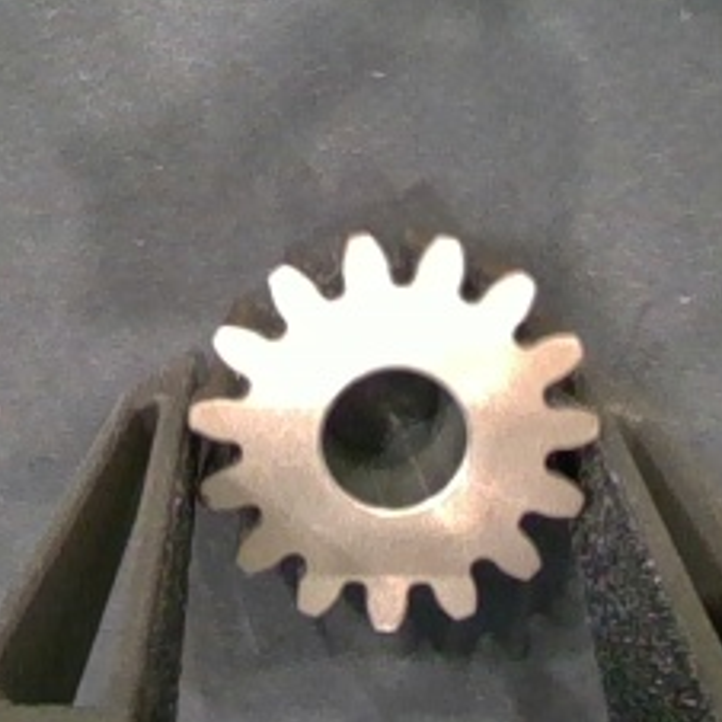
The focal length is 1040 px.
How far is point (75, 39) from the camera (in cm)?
12.1
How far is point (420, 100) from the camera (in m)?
0.12
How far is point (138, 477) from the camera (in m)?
0.11
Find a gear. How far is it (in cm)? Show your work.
Pixel: (394, 340)
Endpoints: (360, 234), (423, 583)
Apparent size = sqrt((423 - 360)^2 + (583 - 234)^2) = 355 px
Physical size: about 3.8 cm
Depth = focal length * physical size / apparent size = 1040 * 3.8 / 355 = 11.1 cm
